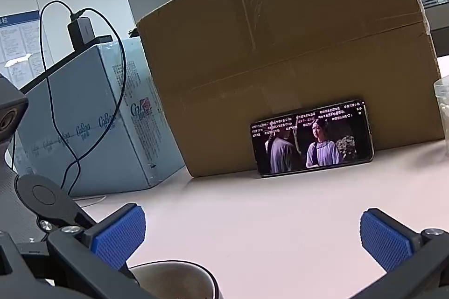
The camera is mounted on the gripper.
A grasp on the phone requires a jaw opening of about 8 centimeters.
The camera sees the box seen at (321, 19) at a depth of 40 centimeters.
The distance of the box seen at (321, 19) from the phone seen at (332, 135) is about 14 centimeters.
